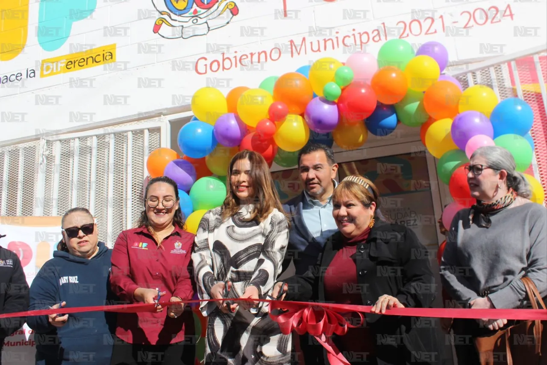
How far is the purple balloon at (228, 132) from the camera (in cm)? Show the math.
Edge pixels: (230, 112), (230, 147)
Physical size ≈ 25.7 cm
Size in the image = 147 - 112 = 35 px
Focal length ≈ 490 px
Distance from the camera = focal length × physical size / size in the image = 490 × 25.7 / 35 = 359.8 cm
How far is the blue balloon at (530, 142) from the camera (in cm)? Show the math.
Edge pixels: (524, 135), (534, 149)
Physical size ≈ 11.4 cm
Size in the image = √((534 - 524)² + (149 - 135)²) = 17 px
Distance from the camera = focal length × physical size / size in the image = 490 × 11.4 / 17 = 328.6 cm
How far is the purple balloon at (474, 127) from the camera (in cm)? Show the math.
Edge pixels: (451, 137), (490, 121)
Physical size ≈ 26.2 cm
Size in the image = √((490 - 451)² + (137 - 121)²) = 42 px
Distance from the camera = focal length × physical size / size in the image = 490 × 26.2 / 42 = 305.7 cm
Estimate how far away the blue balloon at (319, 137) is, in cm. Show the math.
Edge pixels: (309, 137), (333, 140)
Physical size ≈ 18.3 cm
Size in the image = √((333 - 309)² + (140 - 137)²) = 24 px
Distance from the camera = focal length × physical size / size in the image = 490 × 18.3 / 24 = 373.6 cm
